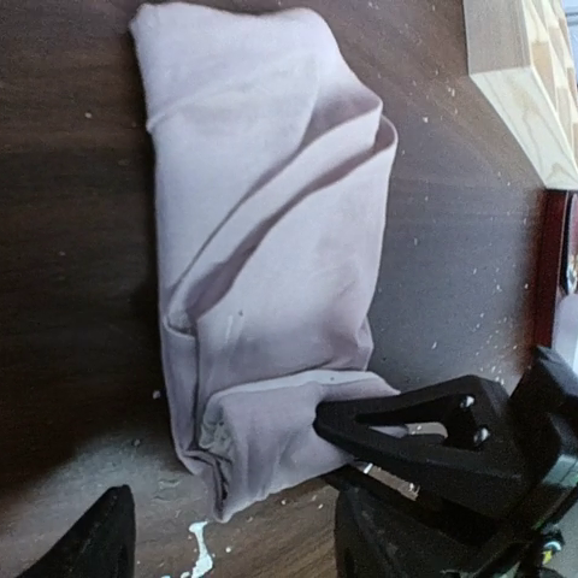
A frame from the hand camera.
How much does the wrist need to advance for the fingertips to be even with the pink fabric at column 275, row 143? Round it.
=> 7 centimetres
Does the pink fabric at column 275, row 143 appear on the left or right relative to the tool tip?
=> right
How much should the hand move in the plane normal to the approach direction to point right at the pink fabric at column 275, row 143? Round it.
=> 1 centimetre right, 8 centimetres up
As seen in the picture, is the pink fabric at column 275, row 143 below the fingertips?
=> no
